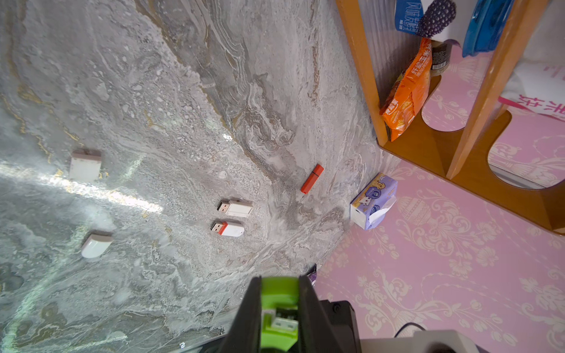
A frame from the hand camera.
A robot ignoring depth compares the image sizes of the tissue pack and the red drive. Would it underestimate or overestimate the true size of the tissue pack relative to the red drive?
Underestimate
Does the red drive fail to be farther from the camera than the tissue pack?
Yes
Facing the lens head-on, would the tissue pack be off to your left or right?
Left
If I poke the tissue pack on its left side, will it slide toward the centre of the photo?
No
